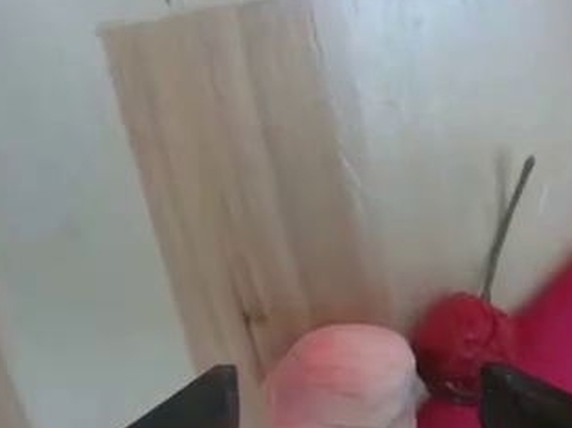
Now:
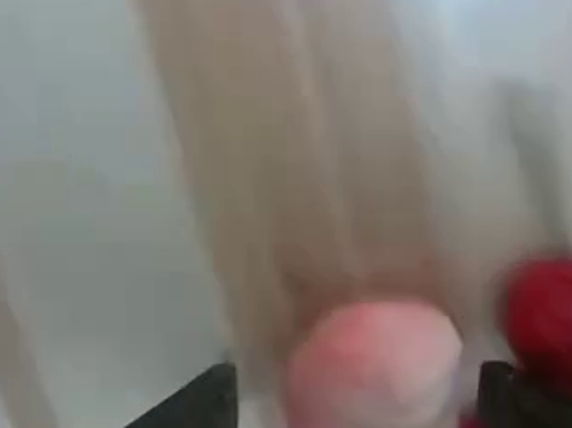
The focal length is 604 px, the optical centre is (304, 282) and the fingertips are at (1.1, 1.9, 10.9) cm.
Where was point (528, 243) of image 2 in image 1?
[439, 283]
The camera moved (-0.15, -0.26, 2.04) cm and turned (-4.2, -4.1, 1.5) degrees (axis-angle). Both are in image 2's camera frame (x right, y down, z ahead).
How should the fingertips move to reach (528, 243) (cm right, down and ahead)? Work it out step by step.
In image 1: (439, 283)
Lens distortion: small
Without the rotation = (439, 283) rotated by (4.2, 4.1, -1.5) degrees = (485, 234)
Parallax in x = 485 − 528 = -43 px
Pixels from centre = 485 − 304 = 181 px
Depth = (focal length × move right − pixels from centre × move ahead) / parallax = (604 × (-0.15) − 181 × 2.04) / (-43) = (-90.6 − 369.24) / (-43) = -459.84 / (-43) = 10.7 cm
Right of the camera = (x − centre x) × depth / focal length = (528 − 304) × 10.7 / 604 = 4.0 cm
Down from the camera = (y − centre y) × depth / focal length = (243 − 282) × 10.7 / 604 = -0.7 cm
From the fingertips = (right, down, depth) − fingertips = (4.0, -0.7, 10.7) − (1.1, 1.9, 10.9) = (2.9, -2.6, -0.2) cm
Between the fingers? no
